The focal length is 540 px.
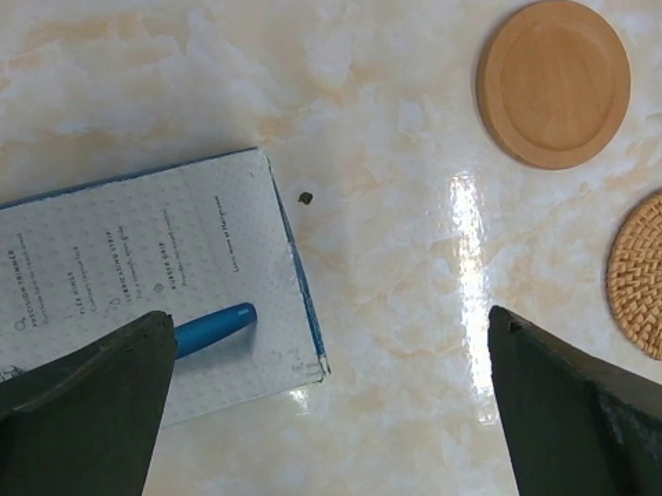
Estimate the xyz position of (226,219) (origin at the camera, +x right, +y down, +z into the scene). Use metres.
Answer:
(-0.046, -0.013, 0.237)

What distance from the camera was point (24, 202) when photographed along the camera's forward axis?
221mm

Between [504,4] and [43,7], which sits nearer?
[43,7]

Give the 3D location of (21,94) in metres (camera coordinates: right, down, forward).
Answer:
(-0.144, -0.071, 0.246)

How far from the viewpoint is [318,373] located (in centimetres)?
25.2

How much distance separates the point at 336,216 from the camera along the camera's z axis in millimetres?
281

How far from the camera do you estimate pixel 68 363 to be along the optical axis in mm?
103

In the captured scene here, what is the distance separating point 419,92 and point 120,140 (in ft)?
0.502

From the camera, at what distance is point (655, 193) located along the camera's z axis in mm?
317

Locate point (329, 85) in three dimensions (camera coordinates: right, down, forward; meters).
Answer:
(-0.001, -0.083, 0.274)

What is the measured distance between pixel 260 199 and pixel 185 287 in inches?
2.01

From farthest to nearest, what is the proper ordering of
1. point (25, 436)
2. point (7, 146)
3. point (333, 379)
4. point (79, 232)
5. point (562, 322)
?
point (562, 322) → point (333, 379) → point (7, 146) → point (79, 232) → point (25, 436)

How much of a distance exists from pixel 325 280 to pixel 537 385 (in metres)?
0.178

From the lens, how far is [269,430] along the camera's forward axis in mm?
284

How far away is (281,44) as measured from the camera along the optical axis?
0.879 ft

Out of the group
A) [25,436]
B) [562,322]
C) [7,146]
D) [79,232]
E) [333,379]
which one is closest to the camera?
[25,436]

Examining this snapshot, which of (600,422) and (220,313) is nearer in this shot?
(600,422)

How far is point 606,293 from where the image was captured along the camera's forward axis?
1.038 feet

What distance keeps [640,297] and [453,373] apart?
122mm

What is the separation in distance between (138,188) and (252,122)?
2.73 inches

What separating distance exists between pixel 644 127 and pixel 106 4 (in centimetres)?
29.7

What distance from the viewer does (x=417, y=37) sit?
28.1cm
